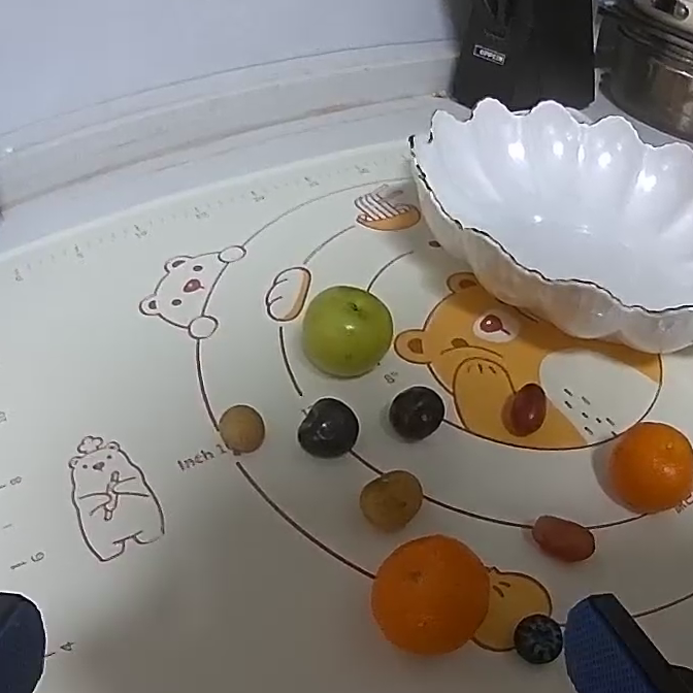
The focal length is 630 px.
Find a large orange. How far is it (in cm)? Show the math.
Position in the image: (428, 599)
Edge pixels: (430, 535), (430, 654)
Size in pixels = 654 - 535 = 119 px
Actual size ≈ 4.7 cm
Distance from the camera = focal length * actual size / size in pixels = 630 * 4.7 / 119 = 24.9 cm
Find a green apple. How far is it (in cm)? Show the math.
Position in the image: (342, 329)
Edge pixels: (302, 331), (392, 331)
Size in pixels = 392 - 302 = 90 px
Actual size ≈ 4.7 cm
Distance from the camera = focal length * actual size / size in pixels = 630 * 4.7 / 90 = 32.9 cm
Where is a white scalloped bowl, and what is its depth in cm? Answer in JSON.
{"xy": [600, 231], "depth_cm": 45.4}
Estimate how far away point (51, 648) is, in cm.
25.0
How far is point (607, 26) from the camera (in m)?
0.623
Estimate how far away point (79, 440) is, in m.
0.326
